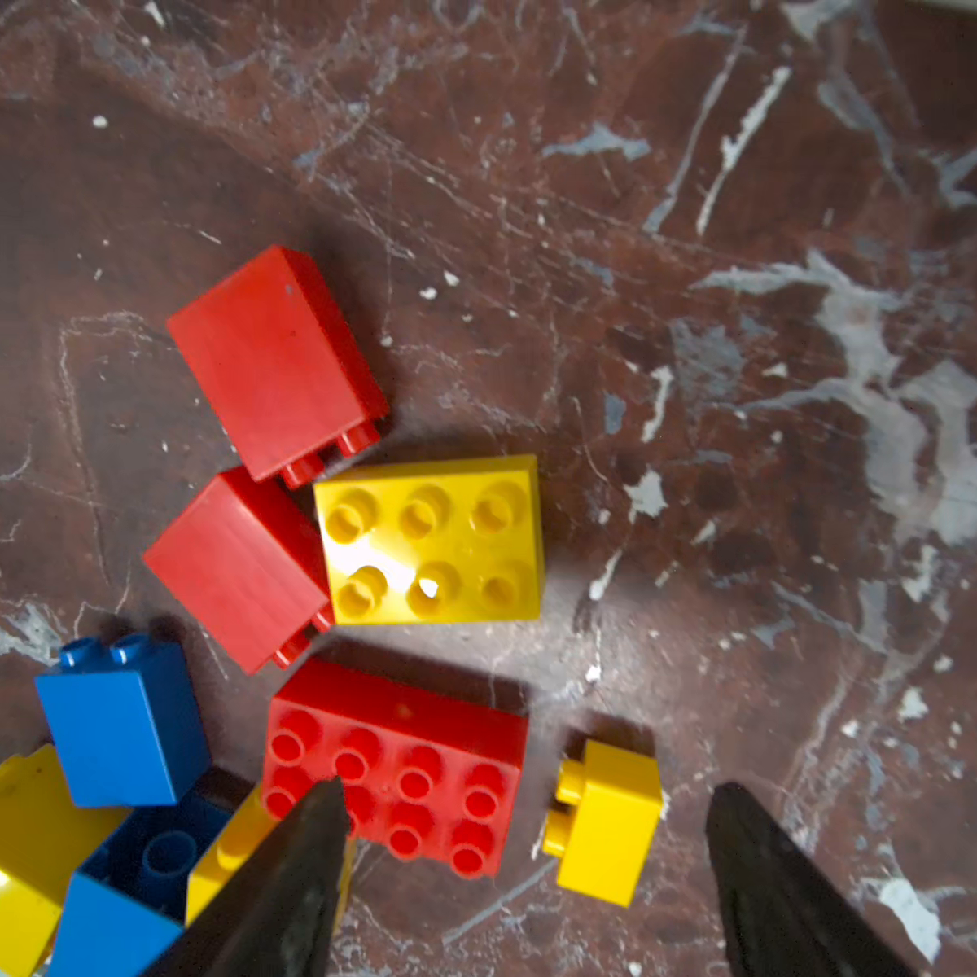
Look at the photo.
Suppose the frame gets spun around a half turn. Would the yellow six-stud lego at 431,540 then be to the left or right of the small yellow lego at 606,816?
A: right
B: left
A
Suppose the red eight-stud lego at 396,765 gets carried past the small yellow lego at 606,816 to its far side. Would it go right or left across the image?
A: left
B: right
B
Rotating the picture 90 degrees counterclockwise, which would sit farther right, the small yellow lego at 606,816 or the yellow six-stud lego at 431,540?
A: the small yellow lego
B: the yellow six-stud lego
A
